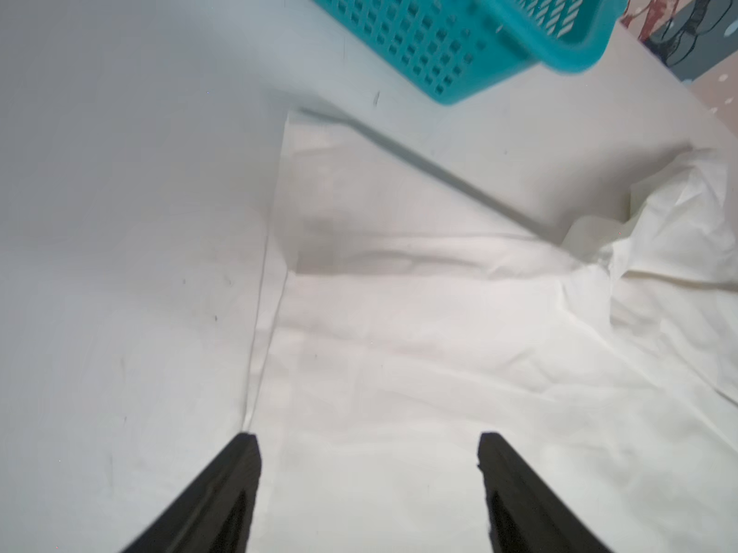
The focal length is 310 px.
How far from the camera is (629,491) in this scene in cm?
27.7

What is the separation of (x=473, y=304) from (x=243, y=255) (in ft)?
0.56

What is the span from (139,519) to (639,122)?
0.54 m

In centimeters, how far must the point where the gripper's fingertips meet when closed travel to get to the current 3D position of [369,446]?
12.4

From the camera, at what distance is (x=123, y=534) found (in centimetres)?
16.5

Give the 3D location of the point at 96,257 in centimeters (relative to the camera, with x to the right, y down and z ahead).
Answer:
(-14.9, -1.0, 17.1)

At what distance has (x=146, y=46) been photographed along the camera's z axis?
0.618ft

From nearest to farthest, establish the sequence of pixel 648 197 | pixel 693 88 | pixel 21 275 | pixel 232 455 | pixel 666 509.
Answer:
pixel 232 455 < pixel 21 275 < pixel 648 197 < pixel 666 509 < pixel 693 88

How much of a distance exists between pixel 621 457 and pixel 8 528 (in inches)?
16.49

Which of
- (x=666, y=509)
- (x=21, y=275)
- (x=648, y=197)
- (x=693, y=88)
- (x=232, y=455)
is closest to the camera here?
(x=232, y=455)

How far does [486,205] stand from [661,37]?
33.7cm

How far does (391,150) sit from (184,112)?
0.14m

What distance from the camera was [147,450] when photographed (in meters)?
0.17

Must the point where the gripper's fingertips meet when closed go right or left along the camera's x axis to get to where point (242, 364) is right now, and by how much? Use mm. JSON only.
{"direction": "left", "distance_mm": 77}

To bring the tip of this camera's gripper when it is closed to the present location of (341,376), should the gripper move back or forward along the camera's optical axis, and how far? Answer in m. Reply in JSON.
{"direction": "forward", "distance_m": 0.109}

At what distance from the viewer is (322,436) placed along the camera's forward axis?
0.20 meters

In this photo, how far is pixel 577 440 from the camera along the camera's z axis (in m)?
0.26

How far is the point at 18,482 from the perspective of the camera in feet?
0.51

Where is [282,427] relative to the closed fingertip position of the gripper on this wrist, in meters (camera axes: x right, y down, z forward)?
(-0.055, 0.038, 0.096)

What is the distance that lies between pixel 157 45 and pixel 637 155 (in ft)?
1.46

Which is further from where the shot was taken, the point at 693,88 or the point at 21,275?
the point at 693,88

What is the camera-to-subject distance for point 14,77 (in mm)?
167

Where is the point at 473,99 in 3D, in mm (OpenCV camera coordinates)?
(90, -143, 264)

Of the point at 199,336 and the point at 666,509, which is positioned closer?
the point at 199,336

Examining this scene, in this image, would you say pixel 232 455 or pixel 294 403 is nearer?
pixel 232 455

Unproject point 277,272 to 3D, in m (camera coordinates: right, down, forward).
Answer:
(-0.059, -0.002, 0.199)

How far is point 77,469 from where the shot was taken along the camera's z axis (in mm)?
162
